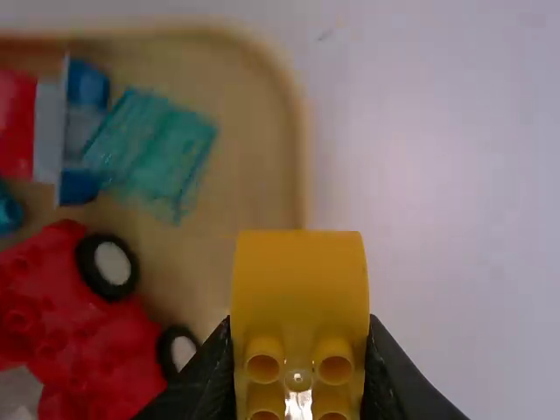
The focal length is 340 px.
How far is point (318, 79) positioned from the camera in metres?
0.127

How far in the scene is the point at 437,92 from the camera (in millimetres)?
127

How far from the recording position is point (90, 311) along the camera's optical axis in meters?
0.126

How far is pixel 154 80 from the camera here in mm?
127

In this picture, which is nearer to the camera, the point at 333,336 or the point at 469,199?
the point at 333,336

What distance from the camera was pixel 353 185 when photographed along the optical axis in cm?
13.9

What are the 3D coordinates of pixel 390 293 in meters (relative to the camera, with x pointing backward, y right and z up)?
(-0.153, 0.046, -0.036)

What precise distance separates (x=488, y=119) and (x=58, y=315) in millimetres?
178

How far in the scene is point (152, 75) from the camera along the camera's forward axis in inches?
4.97

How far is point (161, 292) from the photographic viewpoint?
15.2 centimetres

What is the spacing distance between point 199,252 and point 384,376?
10.1 centimetres

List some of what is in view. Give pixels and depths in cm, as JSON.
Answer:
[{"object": "yellow block", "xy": [301, 293], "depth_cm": 8.1}]

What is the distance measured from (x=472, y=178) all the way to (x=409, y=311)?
64 mm

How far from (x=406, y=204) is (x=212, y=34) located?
99 mm

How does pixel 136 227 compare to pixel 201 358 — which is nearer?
pixel 201 358

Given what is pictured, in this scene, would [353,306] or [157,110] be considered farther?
[157,110]

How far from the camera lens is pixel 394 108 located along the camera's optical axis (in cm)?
12.9

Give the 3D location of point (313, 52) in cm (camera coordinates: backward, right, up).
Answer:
(-12.4, 1.0, 5.9)
